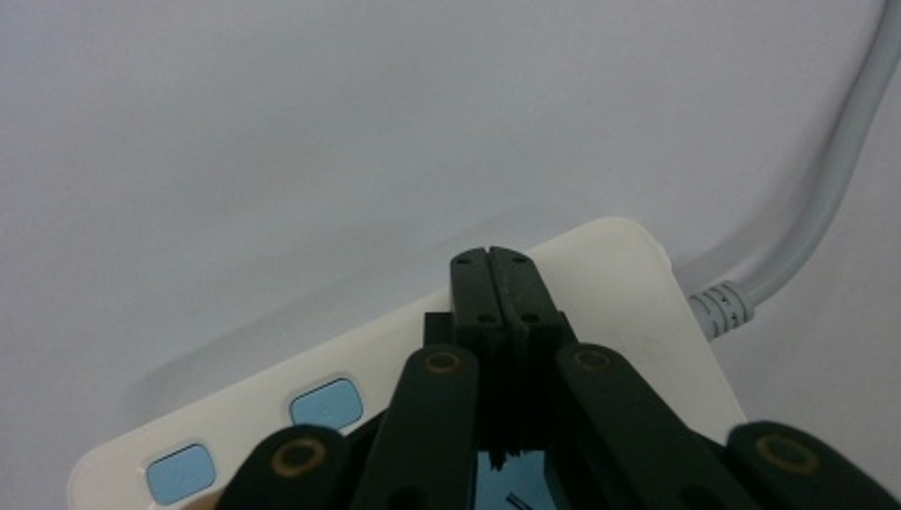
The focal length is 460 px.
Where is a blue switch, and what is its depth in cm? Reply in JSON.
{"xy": [183, 472], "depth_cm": 11.8}
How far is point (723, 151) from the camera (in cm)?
14.4
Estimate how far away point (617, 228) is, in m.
0.12
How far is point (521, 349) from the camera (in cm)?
7.7
